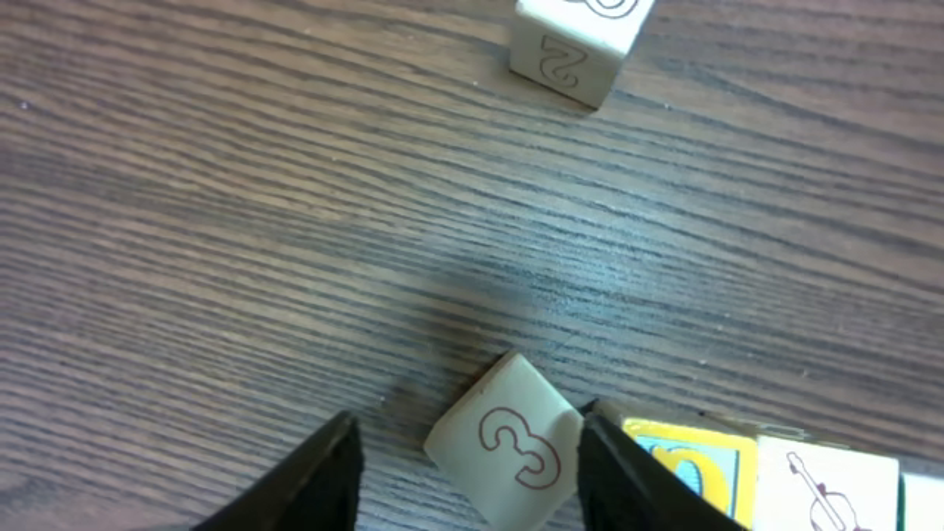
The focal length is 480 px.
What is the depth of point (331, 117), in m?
0.146
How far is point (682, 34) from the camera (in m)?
0.146
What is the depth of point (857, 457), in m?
0.101
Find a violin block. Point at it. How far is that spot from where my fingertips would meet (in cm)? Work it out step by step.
Where the fingertips would meet: pixel (466, 439), depth: about 9.5 cm
Violin block: pixel (828, 487), depth: about 10.0 cm
Forward = object depth - fingertip depth = 10.0 - 9.5 = 0.5 cm
Right of the fingertips: about 7.6 cm
Down from the fingertips: about 1.3 cm
Total distance = sqrt(forward^2 + right^2 + down^2) = sqrt(0.5^2 + 7.6^2 + 1.3^2) = 7.7 cm
